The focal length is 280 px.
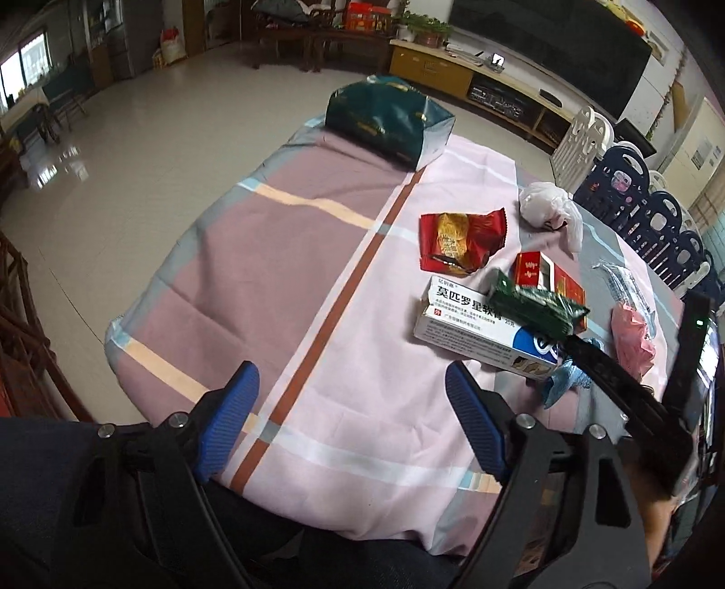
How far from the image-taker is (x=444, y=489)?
5.72 inches

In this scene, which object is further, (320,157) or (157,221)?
(157,221)

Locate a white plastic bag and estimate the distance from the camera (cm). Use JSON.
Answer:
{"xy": [544, 209], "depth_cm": 27.7}

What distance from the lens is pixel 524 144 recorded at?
5.101 ft

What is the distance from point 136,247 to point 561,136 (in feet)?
8.94

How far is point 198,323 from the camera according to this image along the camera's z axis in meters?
0.19

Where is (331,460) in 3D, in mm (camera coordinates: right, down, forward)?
(-12, 109, 155)

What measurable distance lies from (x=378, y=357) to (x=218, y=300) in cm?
13.2

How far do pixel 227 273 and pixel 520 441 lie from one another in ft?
0.73

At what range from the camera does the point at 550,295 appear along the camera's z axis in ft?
0.63

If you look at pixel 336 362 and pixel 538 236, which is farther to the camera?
pixel 538 236

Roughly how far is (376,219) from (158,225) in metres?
0.99

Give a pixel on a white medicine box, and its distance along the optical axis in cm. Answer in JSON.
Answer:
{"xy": [480, 331], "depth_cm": 18.8}

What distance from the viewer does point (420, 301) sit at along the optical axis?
228 mm

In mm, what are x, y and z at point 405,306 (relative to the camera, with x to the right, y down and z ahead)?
(45, 12, 224)

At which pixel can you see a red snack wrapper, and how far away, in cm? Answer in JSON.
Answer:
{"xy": [458, 243], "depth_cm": 24.4}

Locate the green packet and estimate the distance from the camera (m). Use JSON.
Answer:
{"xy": [535, 308], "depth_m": 0.182}

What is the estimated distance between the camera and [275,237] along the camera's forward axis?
242 mm

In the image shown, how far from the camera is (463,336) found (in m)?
0.19

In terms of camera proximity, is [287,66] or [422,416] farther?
[287,66]

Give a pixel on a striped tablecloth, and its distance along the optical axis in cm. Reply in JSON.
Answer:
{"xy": [290, 254], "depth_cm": 23.5}

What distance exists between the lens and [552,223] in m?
0.28

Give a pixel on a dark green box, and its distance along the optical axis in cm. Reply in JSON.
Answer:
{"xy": [390, 118], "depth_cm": 29.5}
